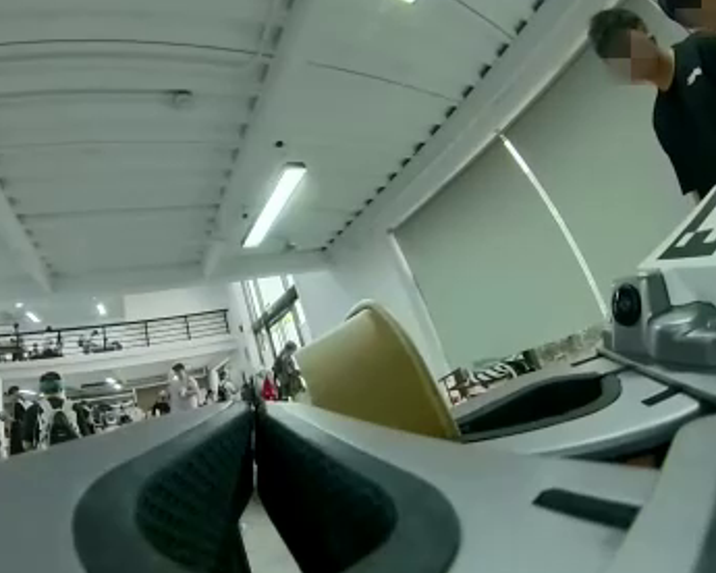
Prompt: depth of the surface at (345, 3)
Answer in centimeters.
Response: 163 cm

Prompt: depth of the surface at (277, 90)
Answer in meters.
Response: 1.92 m

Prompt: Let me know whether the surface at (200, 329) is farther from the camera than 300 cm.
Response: Yes

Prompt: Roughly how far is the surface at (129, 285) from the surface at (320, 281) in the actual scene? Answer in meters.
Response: 3.36 m

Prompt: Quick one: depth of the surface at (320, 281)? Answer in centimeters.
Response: 587 cm

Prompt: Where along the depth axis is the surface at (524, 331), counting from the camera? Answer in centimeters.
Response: 379 cm

